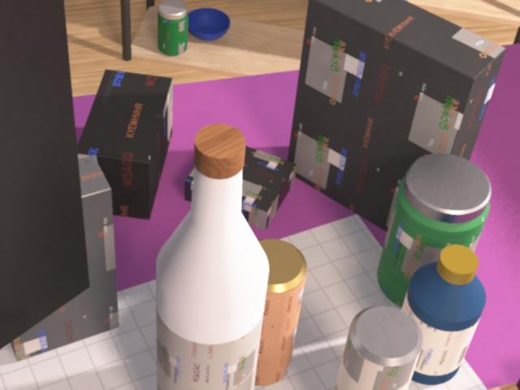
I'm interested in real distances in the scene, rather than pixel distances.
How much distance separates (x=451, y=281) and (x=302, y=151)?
0.843 feet

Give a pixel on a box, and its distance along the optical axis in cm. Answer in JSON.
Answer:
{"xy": [130, 137], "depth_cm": 86.4}

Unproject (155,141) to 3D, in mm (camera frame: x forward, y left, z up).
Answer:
(870, 98, 50)

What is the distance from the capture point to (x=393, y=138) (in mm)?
836

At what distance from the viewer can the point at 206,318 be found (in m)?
0.604

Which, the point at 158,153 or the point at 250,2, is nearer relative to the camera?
the point at 158,153

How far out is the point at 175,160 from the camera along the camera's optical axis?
3.150ft

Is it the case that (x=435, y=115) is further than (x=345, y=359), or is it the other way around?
(x=435, y=115)

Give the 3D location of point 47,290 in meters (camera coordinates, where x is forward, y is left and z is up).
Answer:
(0.662, 0.151, -0.068)

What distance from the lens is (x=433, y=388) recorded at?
79.0 cm

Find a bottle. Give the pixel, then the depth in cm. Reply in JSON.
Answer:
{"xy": [445, 312], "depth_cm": 72.6}

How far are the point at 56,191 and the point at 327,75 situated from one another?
325 millimetres

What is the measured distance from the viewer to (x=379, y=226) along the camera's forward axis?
913 millimetres

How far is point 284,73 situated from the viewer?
42.27 inches

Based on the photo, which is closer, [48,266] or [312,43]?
[48,266]

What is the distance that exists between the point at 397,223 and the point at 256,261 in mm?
221

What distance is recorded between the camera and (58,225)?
0.630 metres

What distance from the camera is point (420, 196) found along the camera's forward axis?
756 millimetres

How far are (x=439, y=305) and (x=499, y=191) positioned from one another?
0.276 metres
